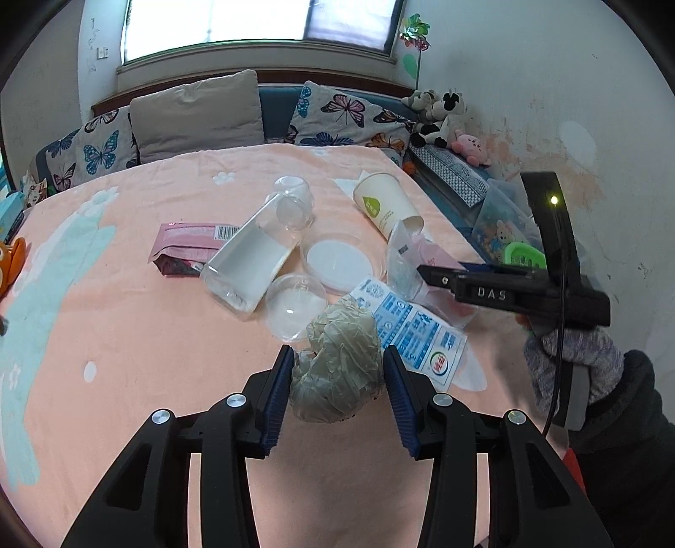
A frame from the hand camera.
Q: For this image, determine the depth of the surface at (319, 111). Report lengths in millimeters.
A: Around 960 mm
Q: What's the as-the-crow-flies distance from the surface at (301, 167) to the surface at (238, 189)? Report lengths in millimeters.
A: Around 131 mm
Q: distance from camera to the surface at (492, 164)? Report lengths in millimeters.
A: Around 1000 mm
Q: Which is closer to where the photo was taken from, the surface at (400, 222) or the surface at (238, 189)?
A: The surface at (400, 222)
Q: The surface at (260, 74) is further than the surface at (301, 167) by how much? Report lengths in millimeters.
A: Around 580 mm
Q: How far does the camera sit from the surface at (416, 134)? Report lengths in millimeters.
A: Around 1135 mm
